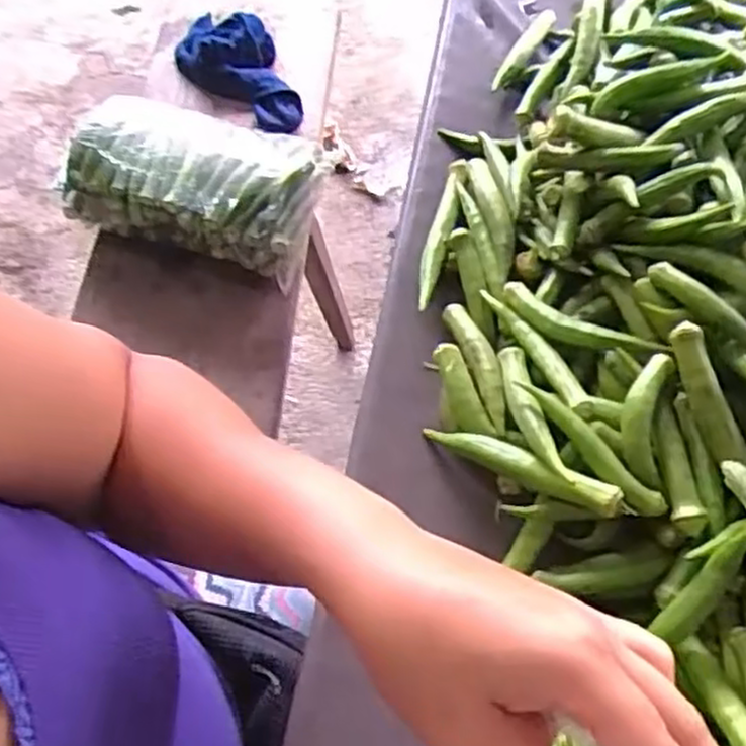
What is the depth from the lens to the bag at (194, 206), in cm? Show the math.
Opposite edges: (69, 138), (311, 220)
Real span parallel to the image plane ~ 29.9 cm
Apparent span = sqrt((311 - 69)**2 + (220 - 138)**2) = 256 px
Focal length ~ 780 px
Distance from the camera = focal length * real span / apparent span = 780 * 29.9 / 256 = 91.1 cm
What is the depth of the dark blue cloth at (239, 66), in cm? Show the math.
Opposite edges: (182, 39), (303, 120)
Real span parallel to the image plane ~ 19.7 cm
Apparent span = sqrt((303 - 182)**2 + (120 - 39)**2) = 146 px
Distance from the camera = focal length * real span / apparent span = 780 * 19.7 / 146 = 105.2 cm
